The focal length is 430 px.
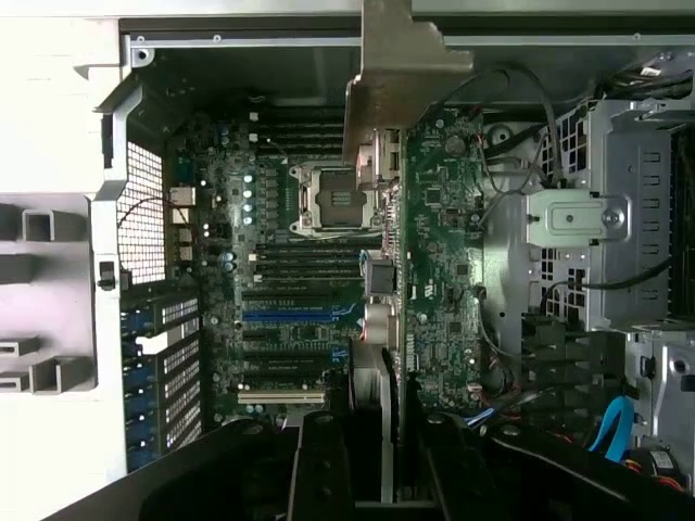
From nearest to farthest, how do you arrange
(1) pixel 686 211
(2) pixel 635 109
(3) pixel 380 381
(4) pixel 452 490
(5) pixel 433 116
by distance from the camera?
1. (4) pixel 452 490
2. (3) pixel 380 381
3. (2) pixel 635 109
4. (1) pixel 686 211
5. (5) pixel 433 116

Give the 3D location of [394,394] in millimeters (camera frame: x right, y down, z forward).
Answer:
(14, 36, 121)

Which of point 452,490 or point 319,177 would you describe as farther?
point 319,177

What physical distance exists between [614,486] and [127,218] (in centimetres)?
32.0

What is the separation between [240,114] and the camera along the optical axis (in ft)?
1.387

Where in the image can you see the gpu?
[393, 282]

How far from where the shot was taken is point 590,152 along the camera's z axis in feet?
1.158

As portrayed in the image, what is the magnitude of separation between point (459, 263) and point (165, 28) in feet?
1.045

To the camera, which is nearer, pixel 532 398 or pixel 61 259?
pixel 532 398

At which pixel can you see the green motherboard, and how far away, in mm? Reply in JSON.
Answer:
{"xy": [273, 262], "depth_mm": 426}

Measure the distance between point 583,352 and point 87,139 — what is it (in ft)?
1.710

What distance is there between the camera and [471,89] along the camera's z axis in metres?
0.381

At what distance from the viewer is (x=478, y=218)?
429mm

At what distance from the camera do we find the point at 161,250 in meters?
0.387

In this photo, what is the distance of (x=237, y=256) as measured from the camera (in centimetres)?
42.9

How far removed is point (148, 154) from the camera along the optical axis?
0.361 meters

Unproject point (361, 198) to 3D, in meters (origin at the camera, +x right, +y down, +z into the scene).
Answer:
(0.015, -0.067, 0.426)

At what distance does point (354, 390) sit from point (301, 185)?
1.062ft

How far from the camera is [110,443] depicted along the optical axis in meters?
0.286
